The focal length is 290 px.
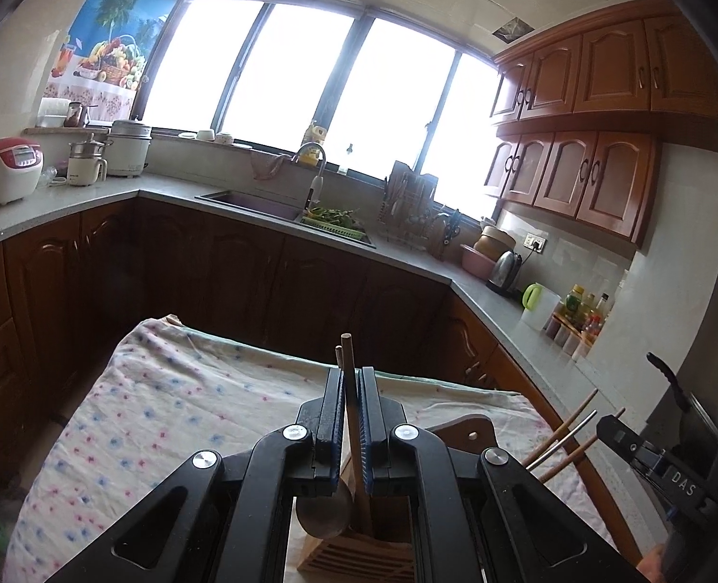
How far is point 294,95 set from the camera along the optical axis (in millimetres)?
1522

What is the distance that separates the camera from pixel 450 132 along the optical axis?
1.69 metres

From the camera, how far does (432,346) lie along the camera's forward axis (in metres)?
1.22

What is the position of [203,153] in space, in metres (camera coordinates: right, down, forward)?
(-0.892, -0.815, 1.412)

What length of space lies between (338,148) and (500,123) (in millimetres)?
985

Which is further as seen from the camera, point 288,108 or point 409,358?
point 288,108

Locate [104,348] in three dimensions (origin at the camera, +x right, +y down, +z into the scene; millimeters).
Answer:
(-1186, 255, 976)

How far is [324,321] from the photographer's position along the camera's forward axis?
49.62 inches

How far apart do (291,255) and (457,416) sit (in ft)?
2.90

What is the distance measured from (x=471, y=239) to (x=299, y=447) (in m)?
1.78

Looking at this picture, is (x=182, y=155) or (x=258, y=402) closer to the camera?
(x=258, y=402)

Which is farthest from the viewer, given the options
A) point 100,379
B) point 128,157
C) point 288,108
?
point 288,108

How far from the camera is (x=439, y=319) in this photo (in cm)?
123.5

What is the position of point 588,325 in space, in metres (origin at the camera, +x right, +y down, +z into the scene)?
(0.909, 0.123, 0.897)

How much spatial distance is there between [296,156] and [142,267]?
94.9 centimetres

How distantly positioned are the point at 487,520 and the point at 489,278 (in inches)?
58.93

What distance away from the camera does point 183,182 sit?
51.59 inches

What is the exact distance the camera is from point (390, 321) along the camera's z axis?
4.197ft

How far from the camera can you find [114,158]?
98.1 cm

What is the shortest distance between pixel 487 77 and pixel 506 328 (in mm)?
1822

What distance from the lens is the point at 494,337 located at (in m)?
0.85

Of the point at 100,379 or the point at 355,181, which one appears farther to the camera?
the point at 355,181

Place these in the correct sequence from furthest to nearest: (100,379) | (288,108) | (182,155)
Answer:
(288,108), (182,155), (100,379)
